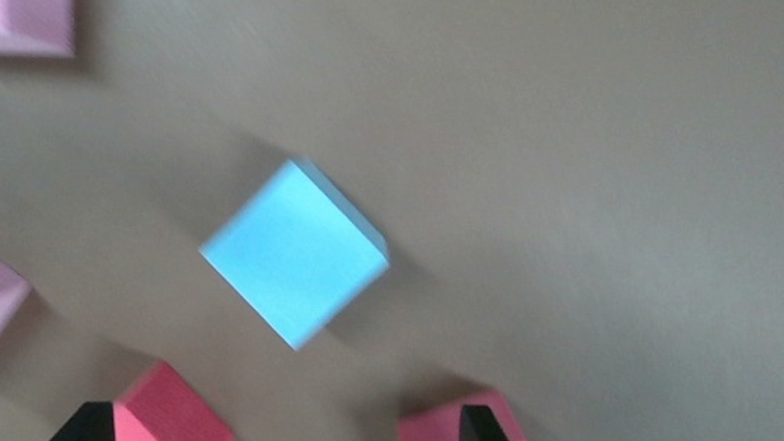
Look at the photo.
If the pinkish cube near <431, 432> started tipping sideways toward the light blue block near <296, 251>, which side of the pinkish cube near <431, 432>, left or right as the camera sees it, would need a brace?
Left.
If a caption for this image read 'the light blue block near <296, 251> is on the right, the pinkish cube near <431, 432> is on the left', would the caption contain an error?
Yes.
